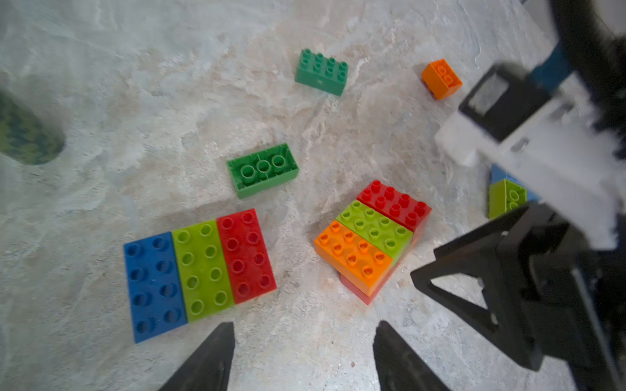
[request] By the rule that equal-sized things look smaller with distance, which of two equal-sized objects at these positions would seem largest, the blue brick at column 157, row 306 or the green brick at column 322, row 74?
[reply] The blue brick.
[request] To push the blue brick at column 157, row 306 off the farther of the photo's left and right edges, which side of it do I poke, right or left?
[reply] Left.
[request] After turning the image 90 degrees clockwise, is the blue brick at column 157, row 306 above or below the orange brick at column 359, row 261?
[reply] Above.
